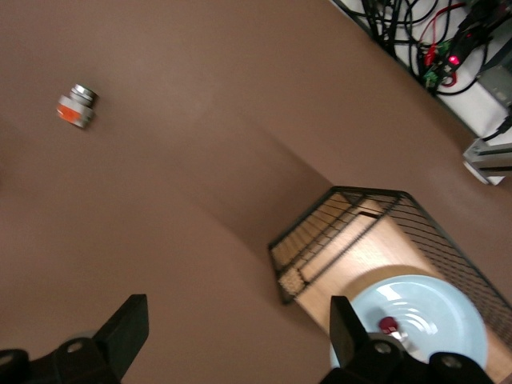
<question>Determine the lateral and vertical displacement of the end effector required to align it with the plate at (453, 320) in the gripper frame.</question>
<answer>The alignment correction needed for the plate at (453, 320) in the gripper's frame is 251 mm right and 111 mm down.</answer>
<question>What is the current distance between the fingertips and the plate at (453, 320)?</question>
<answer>The fingertips are 344 mm from the plate at (453, 320).</answer>
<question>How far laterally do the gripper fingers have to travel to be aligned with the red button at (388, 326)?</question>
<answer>161 mm right.</answer>
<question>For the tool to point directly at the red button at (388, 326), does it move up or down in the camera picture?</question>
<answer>Head down to aim at the red button at (388, 326).</answer>
